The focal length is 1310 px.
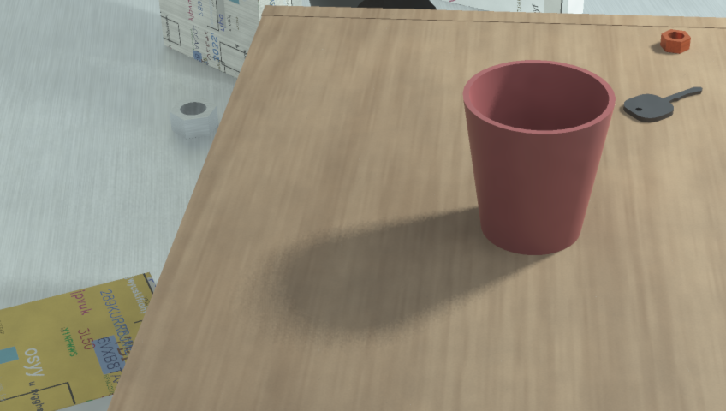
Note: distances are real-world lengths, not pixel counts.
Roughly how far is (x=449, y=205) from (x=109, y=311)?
14.75 inches

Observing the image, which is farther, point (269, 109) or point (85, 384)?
point (85, 384)

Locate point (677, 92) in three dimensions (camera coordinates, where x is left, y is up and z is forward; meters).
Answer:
(-0.188, 0.068, 0.780)

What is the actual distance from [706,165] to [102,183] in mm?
609

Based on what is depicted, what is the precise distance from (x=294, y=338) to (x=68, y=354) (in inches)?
14.90

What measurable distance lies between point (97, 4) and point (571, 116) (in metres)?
0.920

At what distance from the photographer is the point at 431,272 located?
25.04 inches

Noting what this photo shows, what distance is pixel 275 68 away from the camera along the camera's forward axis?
2.677 feet

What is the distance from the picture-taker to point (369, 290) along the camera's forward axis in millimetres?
625

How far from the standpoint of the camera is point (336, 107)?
0.773 m

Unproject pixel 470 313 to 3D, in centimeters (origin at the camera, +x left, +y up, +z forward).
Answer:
(-5.0, -5.0, 60.9)

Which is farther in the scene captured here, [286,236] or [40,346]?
[40,346]

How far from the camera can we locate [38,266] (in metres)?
1.053

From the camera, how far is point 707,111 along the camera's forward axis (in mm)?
760

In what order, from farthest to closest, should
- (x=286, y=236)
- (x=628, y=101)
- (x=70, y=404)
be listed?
(x=70, y=404) > (x=628, y=101) > (x=286, y=236)

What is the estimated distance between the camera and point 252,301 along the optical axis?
620 millimetres

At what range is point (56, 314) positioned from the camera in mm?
965
